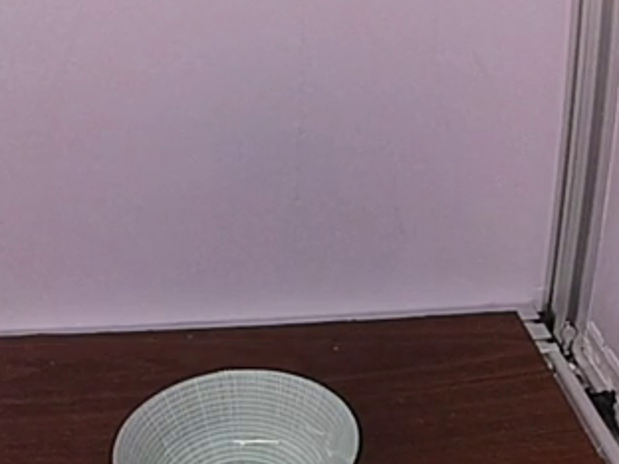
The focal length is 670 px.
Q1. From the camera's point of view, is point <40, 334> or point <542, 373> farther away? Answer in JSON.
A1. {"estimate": "point <40, 334>"}

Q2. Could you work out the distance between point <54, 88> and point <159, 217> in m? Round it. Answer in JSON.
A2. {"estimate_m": 0.12}

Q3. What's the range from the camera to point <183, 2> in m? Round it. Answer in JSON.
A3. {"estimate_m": 0.44}

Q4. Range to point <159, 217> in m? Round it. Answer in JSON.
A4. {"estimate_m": 0.49}

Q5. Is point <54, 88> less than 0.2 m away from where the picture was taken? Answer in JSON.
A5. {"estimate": false}

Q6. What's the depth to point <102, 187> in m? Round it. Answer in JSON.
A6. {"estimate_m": 0.48}

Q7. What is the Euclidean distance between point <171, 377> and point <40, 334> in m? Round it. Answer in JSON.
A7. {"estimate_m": 0.15}

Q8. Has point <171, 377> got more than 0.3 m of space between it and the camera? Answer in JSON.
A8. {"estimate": true}

